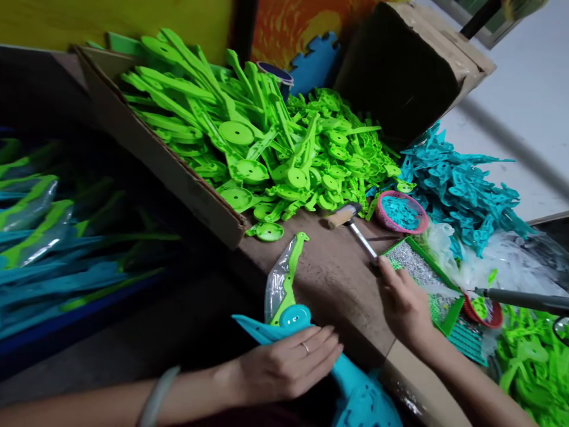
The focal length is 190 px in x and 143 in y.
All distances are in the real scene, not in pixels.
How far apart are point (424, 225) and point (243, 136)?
0.47 metres

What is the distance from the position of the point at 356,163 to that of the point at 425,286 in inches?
16.47

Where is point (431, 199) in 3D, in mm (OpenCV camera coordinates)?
(489, -67, 533)

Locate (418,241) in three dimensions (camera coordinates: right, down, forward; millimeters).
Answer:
(348, 101, 430)

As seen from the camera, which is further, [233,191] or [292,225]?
[292,225]

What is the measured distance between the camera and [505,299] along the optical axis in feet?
0.80

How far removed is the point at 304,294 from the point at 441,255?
1.128ft

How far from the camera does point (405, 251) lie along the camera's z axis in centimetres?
40.4

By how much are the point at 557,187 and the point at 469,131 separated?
1021 millimetres

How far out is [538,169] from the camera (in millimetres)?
955

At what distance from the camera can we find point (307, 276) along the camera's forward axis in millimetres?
351

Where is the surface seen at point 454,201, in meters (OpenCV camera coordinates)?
(0.532, -0.051, 0.475)

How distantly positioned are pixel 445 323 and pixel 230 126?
2.118 feet

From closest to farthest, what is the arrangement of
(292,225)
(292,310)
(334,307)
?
(292,310) < (334,307) < (292,225)

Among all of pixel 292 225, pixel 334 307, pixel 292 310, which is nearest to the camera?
pixel 292 310

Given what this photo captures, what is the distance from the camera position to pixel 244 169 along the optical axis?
33.7cm

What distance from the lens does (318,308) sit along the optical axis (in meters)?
0.32

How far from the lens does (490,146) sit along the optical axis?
1.06m

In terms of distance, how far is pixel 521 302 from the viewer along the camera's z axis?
0.22 metres

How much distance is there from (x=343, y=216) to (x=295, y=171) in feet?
0.56

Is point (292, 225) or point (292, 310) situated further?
point (292, 225)

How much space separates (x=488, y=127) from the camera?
1.02 metres

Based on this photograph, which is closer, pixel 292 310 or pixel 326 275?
pixel 292 310
